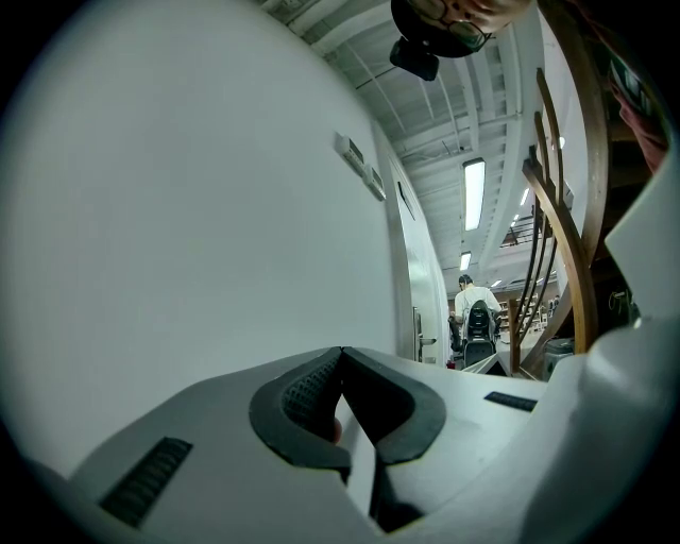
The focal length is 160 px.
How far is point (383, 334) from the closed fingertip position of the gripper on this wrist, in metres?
0.234

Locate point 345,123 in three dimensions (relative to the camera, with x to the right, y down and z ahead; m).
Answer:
(0.018, -0.443, 0.381)

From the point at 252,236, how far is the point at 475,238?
3902mm

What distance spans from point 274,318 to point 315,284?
0.065m

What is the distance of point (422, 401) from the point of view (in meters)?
0.048

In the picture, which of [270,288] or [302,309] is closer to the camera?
[270,288]

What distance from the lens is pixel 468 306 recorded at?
1576 mm

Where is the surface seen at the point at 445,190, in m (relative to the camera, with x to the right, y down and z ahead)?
(1.366, -1.044, 1.731)

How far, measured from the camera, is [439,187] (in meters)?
1.704

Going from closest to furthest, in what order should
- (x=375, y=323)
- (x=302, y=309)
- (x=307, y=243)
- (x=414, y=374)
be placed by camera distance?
(x=414, y=374)
(x=302, y=309)
(x=307, y=243)
(x=375, y=323)

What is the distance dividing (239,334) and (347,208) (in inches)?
10.24

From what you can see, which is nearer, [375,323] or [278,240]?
[278,240]

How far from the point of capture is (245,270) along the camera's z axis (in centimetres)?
12.5

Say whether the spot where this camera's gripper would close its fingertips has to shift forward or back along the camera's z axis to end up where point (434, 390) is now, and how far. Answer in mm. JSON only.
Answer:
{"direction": "back", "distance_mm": 57}

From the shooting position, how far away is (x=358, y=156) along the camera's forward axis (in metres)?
0.354

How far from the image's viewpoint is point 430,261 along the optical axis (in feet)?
4.630

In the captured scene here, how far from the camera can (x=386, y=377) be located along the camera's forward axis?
2.63 inches

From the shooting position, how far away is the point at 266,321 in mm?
131

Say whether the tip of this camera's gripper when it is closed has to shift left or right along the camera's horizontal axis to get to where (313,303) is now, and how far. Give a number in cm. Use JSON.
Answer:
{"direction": "left", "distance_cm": 3.8}

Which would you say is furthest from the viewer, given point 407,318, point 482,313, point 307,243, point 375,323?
point 482,313

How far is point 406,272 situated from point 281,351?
0.405 meters

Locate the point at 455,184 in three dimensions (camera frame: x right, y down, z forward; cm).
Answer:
(143.5, -108.5, 160.5)

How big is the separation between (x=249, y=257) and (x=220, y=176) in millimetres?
80

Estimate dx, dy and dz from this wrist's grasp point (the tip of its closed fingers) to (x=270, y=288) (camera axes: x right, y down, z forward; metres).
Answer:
(-0.072, -0.038, 0.031)

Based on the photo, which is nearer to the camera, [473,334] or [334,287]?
[334,287]

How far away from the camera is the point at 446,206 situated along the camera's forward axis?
6.589 ft

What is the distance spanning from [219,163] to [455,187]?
2.410 meters
